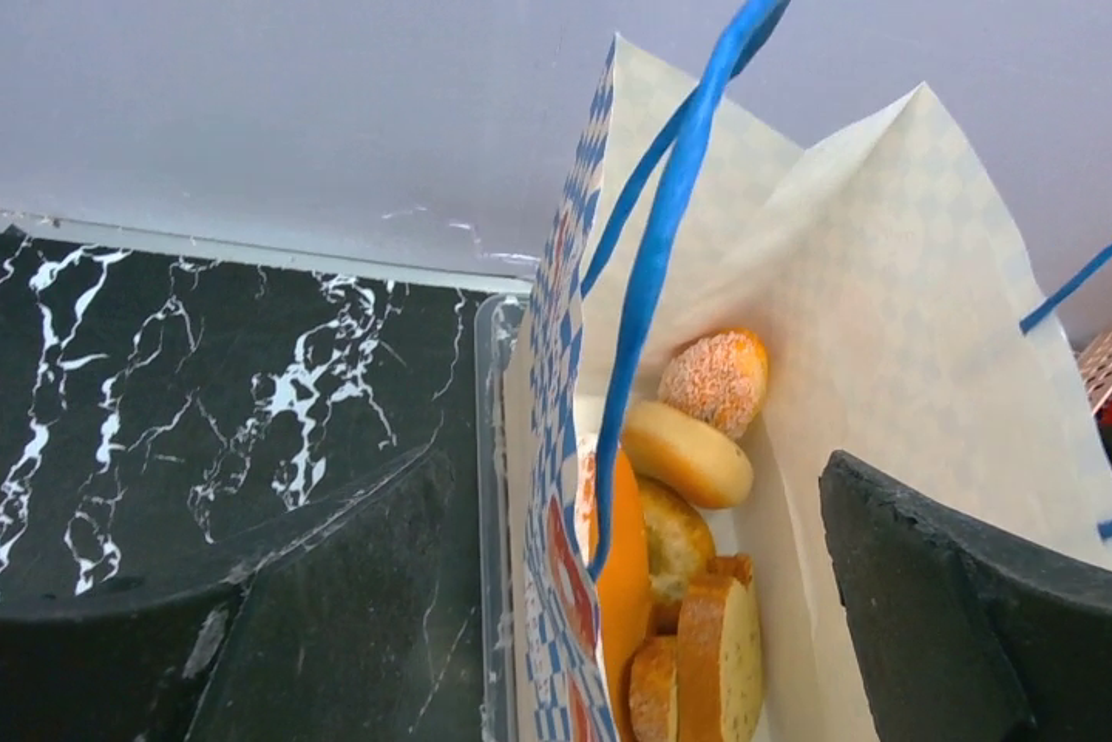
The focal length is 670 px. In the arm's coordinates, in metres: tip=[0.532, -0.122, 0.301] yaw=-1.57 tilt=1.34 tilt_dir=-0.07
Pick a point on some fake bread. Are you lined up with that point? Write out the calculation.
Fake bread: pixel (718, 633)
Where the gripper would land if lowered straight down: (497, 613)
Error right in the image ≈ 0.102 m
Error up in the image ≈ -0.016 m
Image right, in the arm's axes = (cos(yaw), sin(yaw)) = (cos(-1.57), sin(-1.57)) = (0.001, -1.000)
Image up, in the arm's axes = (-sin(yaw), cos(yaw)) = (1.000, 0.001)
Move = error right × image right + error up × image up = 0.102 × (0.001, -1.000) + (-0.016) × (1.000, 0.001) = (-0.016, -0.102) m
Goal = tip + move = (0.532, -0.122) + (-0.016, -0.102) = (0.516, -0.224) m
Distance to move = √((-0.016)² + (-0.102)²) = 0.103 m
Lined up (within 0.02 m)? 0.103 ≥ 0.02, so no
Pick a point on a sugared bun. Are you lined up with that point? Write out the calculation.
Sugared bun: pixel (714, 377)
Where the gripper would land if lowered straight down: (497, 613)
Error right in the image ≈ 0.101 m
Error up in the image ≈ 0.123 m
Image right, in the arm's axes = (cos(yaw), sin(yaw)) = (cos(-1.57), sin(-1.57)) = (0.001, -1.000)
Image up, in the arm's axes = (-sin(yaw), cos(yaw)) = (1.000, 0.001)
Move = error right × image right + error up × image up = 0.101 × (0.001, -1.000) + 0.123 × (1.000, 0.001) = (0.123, -0.101) m
Goal = tip + move = (0.532, -0.122) + (0.123, -0.101) = (0.655, -0.223) m
Distance to move = √(0.123² + (-0.101)²) = 0.159 m
Lined up (within 0.02 m)? 0.159 ≥ 0.02, so no
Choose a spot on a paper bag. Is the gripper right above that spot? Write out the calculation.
Paper bag: pixel (851, 251)
Where the gripper would land if lowered straight down: (497, 613)
Error right in the image ≈ 0.132 m
Error up in the image ≈ 0.148 m
Image right, in the arm's axes = (cos(yaw), sin(yaw)) = (cos(-1.57), sin(-1.57)) = (0.001, -1.000)
Image up, in the arm's axes = (-sin(yaw), cos(yaw)) = (1.000, 0.001)
Move = error right × image right + error up × image up = 0.132 × (0.001, -1.000) + 0.148 × (1.000, 0.001) = (0.148, -0.132) m
Goal = tip + move = (0.532, -0.122) + (0.148, -0.132) = (0.680, -0.254) m
Distance to move = √(0.148² + (-0.132)²) = 0.198 m
Lined up (within 0.02 m)? 0.198 ≥ 0.02, so no
